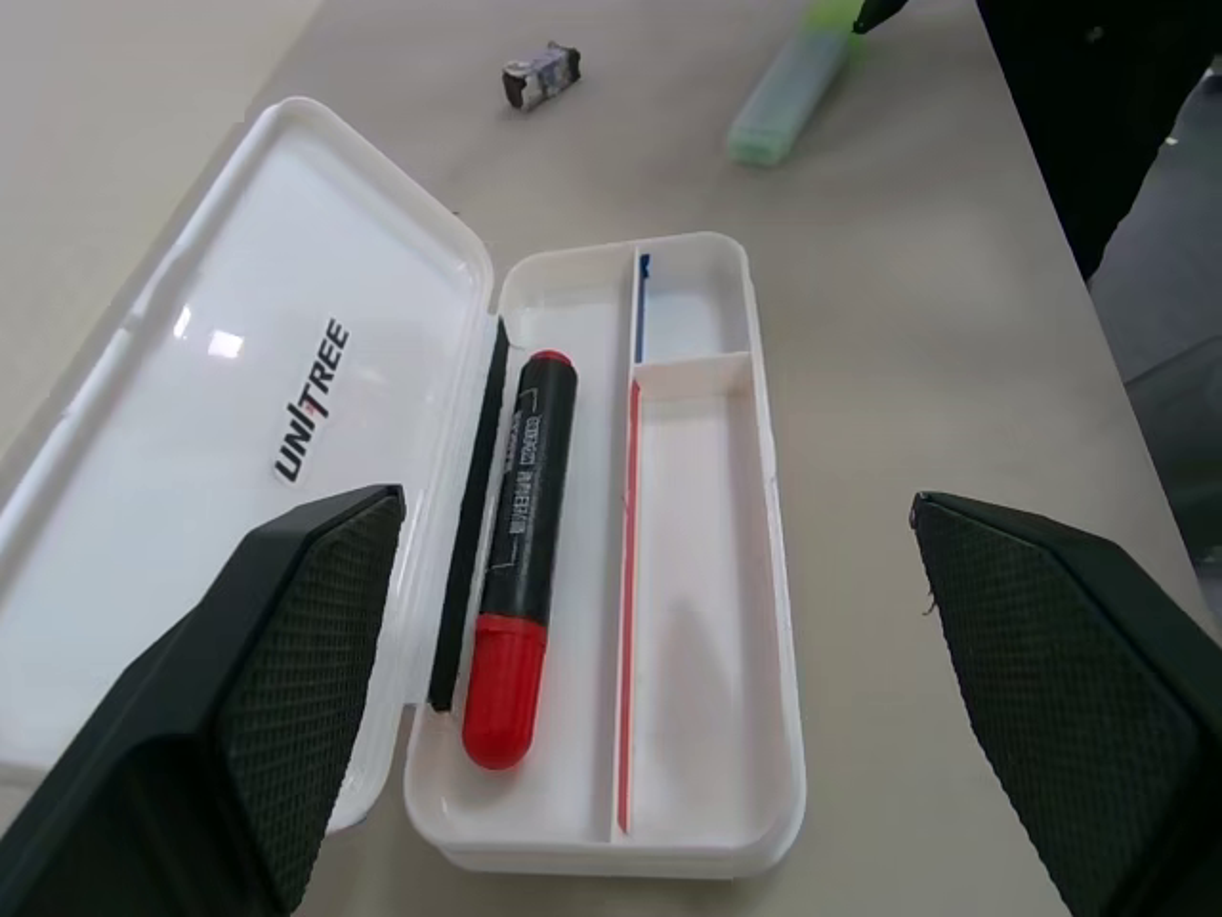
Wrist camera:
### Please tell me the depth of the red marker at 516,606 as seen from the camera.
19.2 cm.

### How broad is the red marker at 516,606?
1.7 cm.

